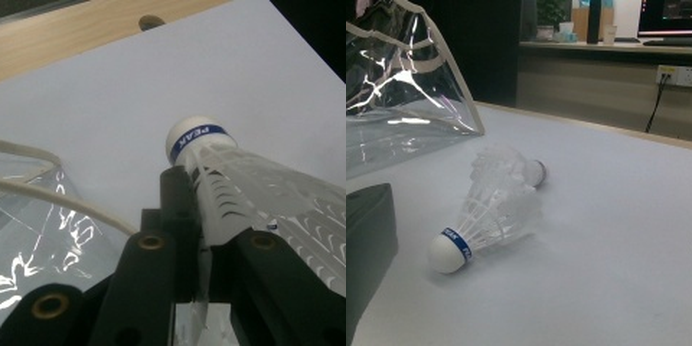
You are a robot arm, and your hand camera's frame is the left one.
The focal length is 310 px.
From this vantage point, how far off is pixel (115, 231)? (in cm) 35.7
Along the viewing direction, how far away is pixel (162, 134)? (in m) 0.423
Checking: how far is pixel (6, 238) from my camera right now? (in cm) 31.7
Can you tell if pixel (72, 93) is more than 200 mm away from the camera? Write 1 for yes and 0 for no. 1
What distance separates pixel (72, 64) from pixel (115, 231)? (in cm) 23.5
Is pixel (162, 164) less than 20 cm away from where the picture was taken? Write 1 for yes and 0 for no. 0
